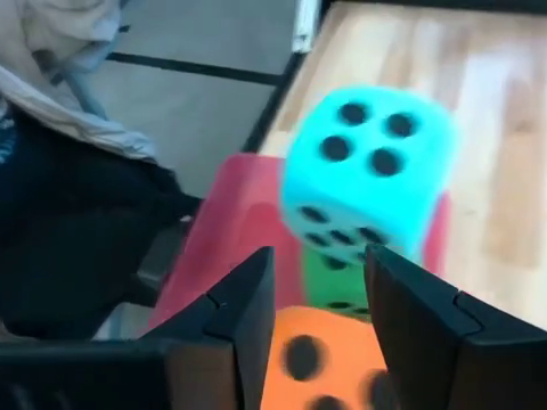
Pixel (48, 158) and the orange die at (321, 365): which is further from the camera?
Pixel (48, 158) sits farther back.

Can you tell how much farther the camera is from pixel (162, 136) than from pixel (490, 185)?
Something like 50.7 inches.

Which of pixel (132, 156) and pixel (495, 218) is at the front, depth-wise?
Looks like pixel (495, 218).

